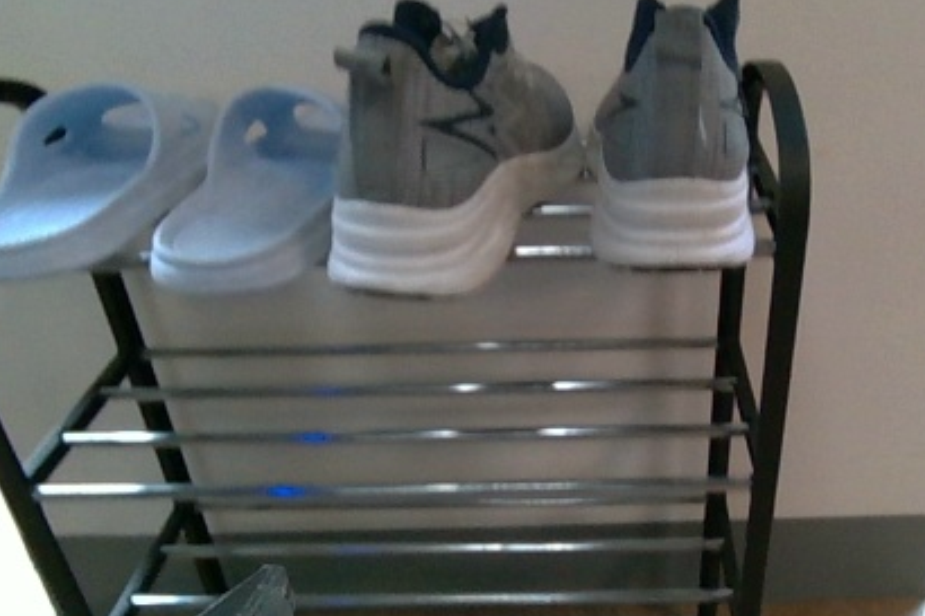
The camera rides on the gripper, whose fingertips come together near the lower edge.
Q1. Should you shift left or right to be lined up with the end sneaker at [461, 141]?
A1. Looks like left.

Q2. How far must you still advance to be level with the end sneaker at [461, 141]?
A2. Roughly 34.8cm ahead of the tips.

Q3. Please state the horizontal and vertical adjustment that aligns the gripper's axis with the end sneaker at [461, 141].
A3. It's 7.1cm left and 3.6cm down.

